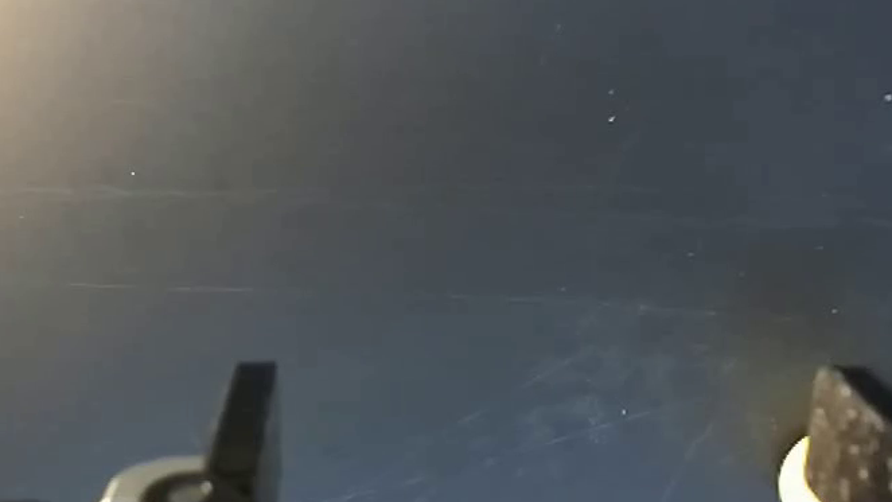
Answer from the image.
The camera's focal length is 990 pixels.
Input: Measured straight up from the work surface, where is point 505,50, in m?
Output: Point 505,50 is 0.000 metres above the work surface.
